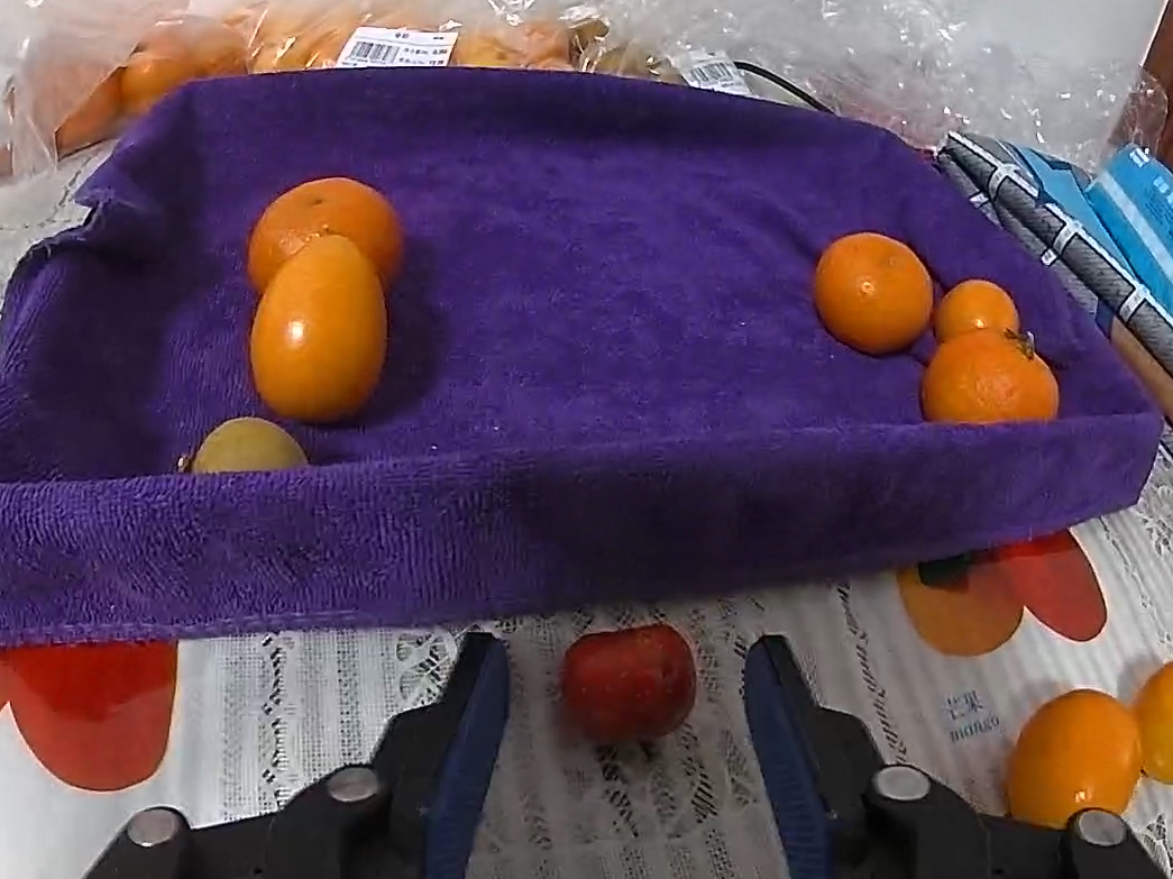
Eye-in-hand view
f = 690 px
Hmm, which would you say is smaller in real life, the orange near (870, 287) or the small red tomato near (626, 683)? The small red tomato.
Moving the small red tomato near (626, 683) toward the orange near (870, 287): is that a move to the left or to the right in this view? Right.
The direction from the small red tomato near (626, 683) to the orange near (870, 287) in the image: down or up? Up.
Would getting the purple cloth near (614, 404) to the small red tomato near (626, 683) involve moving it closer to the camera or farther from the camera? Closer.
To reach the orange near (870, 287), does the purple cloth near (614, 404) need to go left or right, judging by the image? Right.
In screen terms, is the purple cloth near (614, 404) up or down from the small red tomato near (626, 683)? Up.
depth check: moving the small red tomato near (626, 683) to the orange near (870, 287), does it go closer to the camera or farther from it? Farther.
